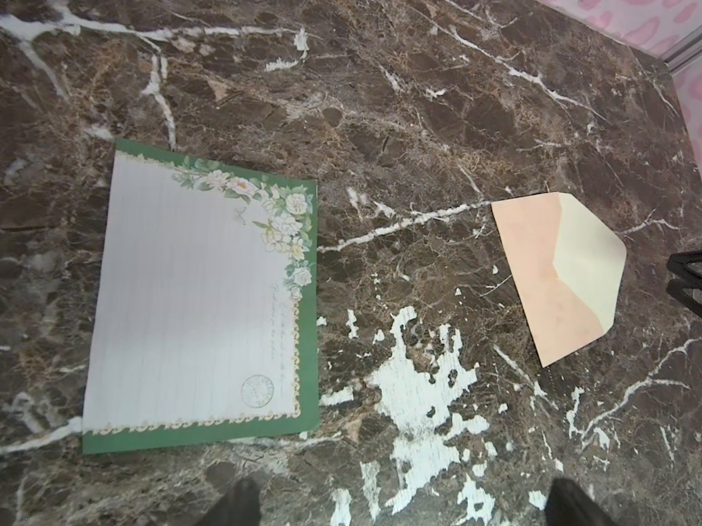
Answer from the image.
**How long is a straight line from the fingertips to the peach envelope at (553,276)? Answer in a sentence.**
The fingertips are 34.3 cm from the peach envelope at (553,276).

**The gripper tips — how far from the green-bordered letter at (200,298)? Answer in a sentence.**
It measures 19.1 cm.

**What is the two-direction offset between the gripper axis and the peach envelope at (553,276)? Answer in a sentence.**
In the end effector's frame, pointing the fingers straight at the peach envelope at (553,276) calls for a shift of 16.6 cm to the right and 7.3 cm down.

